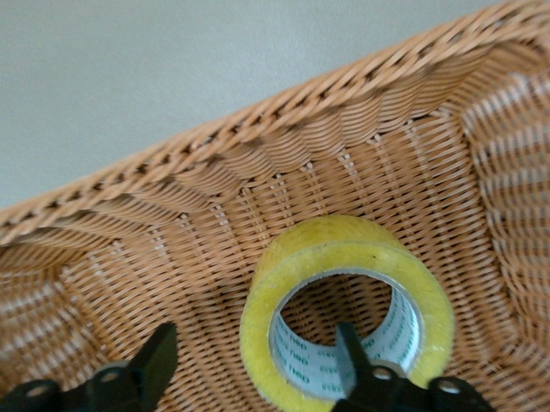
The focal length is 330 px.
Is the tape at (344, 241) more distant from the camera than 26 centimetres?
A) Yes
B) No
B) No
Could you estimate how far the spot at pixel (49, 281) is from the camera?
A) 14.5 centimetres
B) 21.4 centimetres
B) 21.4 centimetres
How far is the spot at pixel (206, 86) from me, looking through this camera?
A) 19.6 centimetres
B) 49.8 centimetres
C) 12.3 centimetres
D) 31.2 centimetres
A) 19.6 centimetres
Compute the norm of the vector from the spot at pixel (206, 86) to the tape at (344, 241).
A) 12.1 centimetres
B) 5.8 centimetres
A) 12.1 centimetres
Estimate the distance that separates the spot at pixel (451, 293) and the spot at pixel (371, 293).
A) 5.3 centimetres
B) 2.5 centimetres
A) 5.3 centimetres
